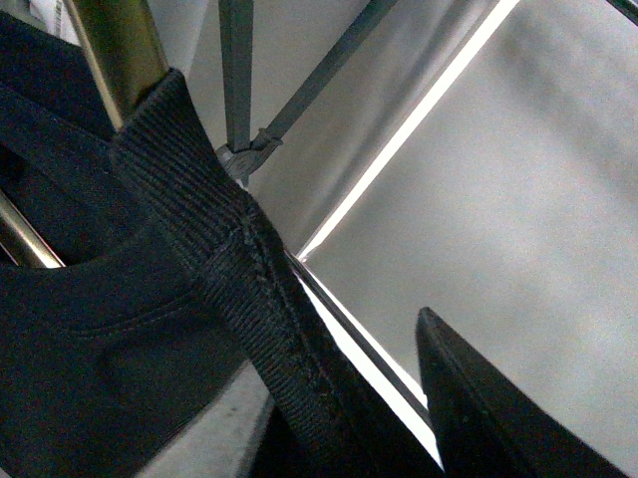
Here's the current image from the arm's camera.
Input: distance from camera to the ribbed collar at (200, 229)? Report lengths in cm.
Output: 6.1
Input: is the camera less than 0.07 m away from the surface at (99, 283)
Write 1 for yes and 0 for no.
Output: 0
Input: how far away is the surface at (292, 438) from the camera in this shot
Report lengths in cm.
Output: 6.6
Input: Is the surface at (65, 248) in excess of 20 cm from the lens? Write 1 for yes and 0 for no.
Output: 0
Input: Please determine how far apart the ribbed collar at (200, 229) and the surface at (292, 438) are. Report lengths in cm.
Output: 3.8
